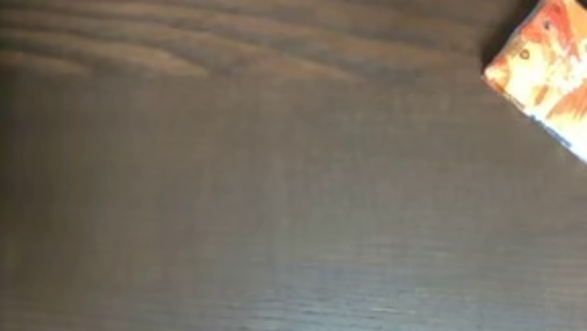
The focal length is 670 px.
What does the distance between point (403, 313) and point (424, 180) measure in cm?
6.8

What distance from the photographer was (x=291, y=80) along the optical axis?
1.128ft

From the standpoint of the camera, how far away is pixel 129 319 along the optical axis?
358 mm

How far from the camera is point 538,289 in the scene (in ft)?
1.034

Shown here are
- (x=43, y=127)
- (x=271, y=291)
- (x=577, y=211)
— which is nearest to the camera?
(x=577, y=211)

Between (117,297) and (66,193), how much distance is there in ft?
0.195

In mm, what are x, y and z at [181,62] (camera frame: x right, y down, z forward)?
(-55, -52, 356)

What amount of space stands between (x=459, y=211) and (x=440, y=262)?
0.027 metres

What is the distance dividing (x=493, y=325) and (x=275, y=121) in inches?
5.95

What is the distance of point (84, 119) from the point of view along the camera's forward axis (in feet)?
1.199

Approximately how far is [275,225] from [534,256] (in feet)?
0.433

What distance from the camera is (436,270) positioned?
12.84 inches

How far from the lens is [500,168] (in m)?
0.321

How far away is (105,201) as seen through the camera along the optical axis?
36.2cm

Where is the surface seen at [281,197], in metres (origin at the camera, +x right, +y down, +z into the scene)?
(-0.005, 0.016, 0.343)

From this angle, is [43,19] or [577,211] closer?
[577,211]

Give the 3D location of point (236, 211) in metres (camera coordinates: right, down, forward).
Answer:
(-0.027, 0.024, 0.348)

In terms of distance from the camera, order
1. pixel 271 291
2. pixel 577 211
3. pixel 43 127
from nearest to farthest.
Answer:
pixel 577 211, pixel 271 291, pixel 43 127

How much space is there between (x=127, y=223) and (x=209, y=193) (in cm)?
4.5

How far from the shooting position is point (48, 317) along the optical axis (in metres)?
0.367

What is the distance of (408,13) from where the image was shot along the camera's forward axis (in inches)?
13.08

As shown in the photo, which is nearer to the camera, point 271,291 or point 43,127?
point 271,291

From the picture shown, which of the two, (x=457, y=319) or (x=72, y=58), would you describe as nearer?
(x=457, y=319)
